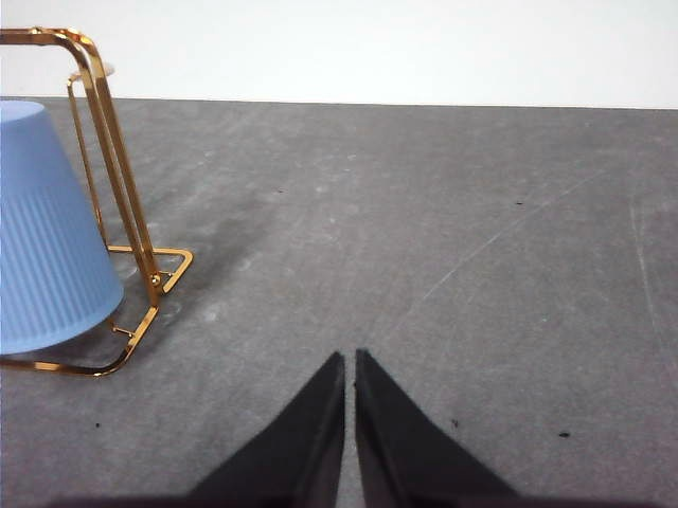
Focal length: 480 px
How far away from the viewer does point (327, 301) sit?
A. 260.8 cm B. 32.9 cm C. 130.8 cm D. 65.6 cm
B. 32.9 cm
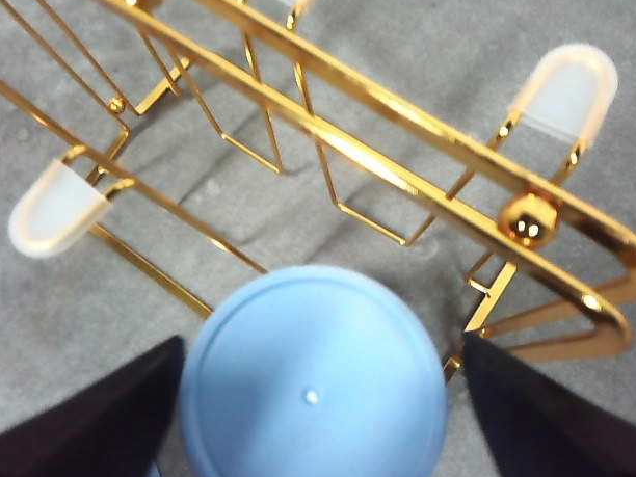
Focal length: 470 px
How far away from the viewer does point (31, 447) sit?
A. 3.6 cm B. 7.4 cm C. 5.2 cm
B. 7.4 cm
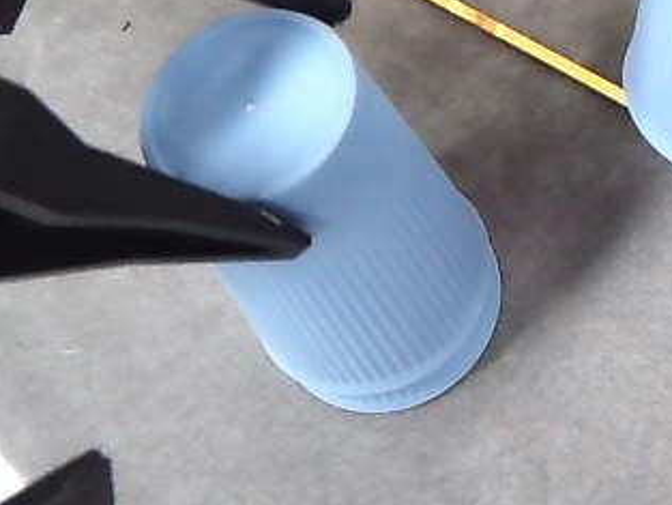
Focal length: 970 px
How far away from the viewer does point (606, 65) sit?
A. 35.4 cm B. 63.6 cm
A. 35.4 cm
